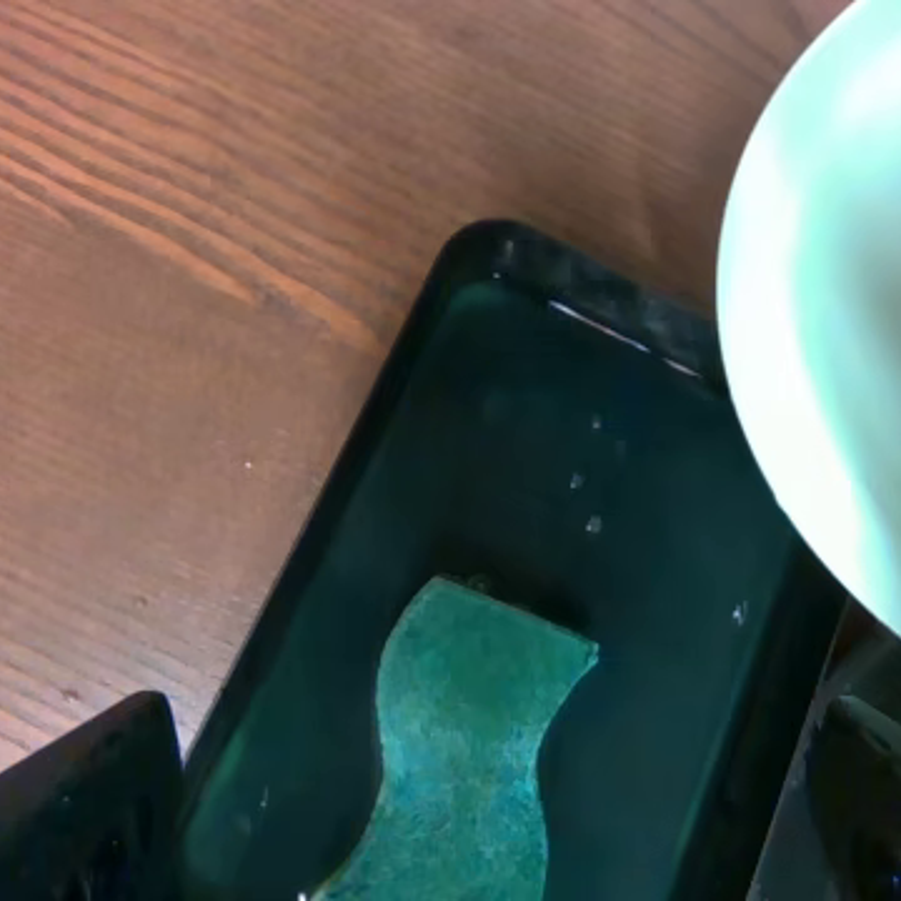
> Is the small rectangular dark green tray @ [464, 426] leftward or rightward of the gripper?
Left.
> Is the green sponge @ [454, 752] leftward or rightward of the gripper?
Left.
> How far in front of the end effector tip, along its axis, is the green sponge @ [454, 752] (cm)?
13.0 cm.
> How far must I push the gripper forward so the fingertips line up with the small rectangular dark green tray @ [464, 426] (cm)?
22.0 cm.
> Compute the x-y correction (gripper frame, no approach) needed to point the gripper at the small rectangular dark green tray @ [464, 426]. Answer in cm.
1.2 cm left and 6.0 cm down.
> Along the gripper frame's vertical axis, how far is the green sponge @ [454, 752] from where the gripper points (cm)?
13.9 cm down.
